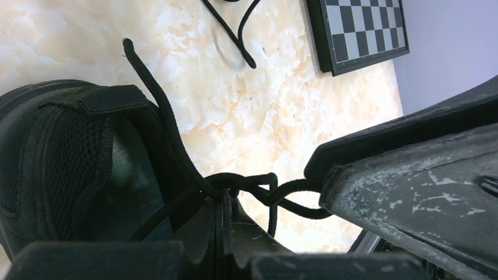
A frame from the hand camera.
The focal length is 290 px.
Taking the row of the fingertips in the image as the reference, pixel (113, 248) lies below it.
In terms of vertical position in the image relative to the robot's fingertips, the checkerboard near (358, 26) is further up.
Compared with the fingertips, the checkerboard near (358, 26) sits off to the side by 20 centimeters to the right.
